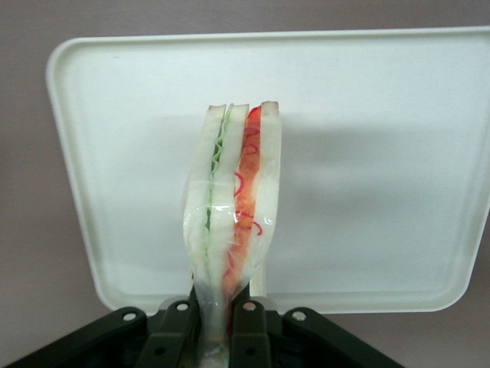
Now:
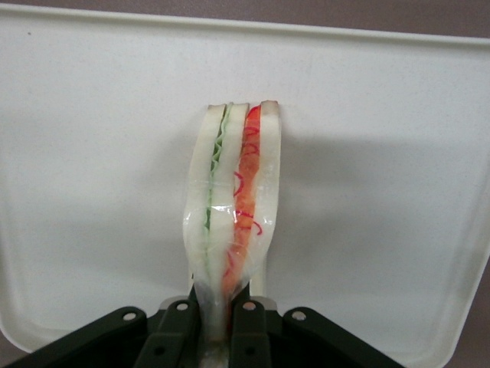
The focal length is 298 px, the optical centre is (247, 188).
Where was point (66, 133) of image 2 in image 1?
[146, 132]
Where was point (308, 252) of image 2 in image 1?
[344, 212]
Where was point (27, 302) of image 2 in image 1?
[117, 274]
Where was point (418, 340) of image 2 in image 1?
[439, 279]
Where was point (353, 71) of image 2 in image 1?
[373, 63]
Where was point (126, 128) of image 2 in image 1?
[195, 124]
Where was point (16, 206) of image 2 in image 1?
[107, 195]
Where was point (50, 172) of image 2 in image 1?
[134, 165]
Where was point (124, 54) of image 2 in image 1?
[191, 65]
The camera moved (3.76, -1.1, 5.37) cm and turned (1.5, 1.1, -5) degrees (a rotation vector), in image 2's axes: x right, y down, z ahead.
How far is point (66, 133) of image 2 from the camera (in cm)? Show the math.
Match in image 1: (146, 132)
Lens distortion: small
With the camera's turn undone = (146, 132) rotated by (-1.5, -1.1, 5) degrees = (145, 131)
Parallax in x = 145 - 66 = 79 px
Pixels from centre = 145 - 247 = -102 px
Depth = (focal length * move right - pixels from centre * move ahead) / parallax = (298 * 3.76 - (-102) * 5.37) / 79 = (1120.48 - (-547.74)) / 79 = 1668.22 / 79 = 21.1 cm
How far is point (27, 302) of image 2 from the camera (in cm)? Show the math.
Match in image 1: (117, 274)
Lens distortion: small
With the camera's turn undone = (117, 274) rotated by (-1.5, -1.1, 5) degrees = (102, 271)
Parallax in x = 102 - 27 = 75 px
Pixels from centre = 102 - 247 = -145 px
Depth = (focal length * move right - pixels from centre * move ahead) / parallax = (298 * 3.76 - (-145) * 5.37) / 75 = (1120.48 - (-778.65)) / 75 = 1899.13 / 75 = 25.3 cm
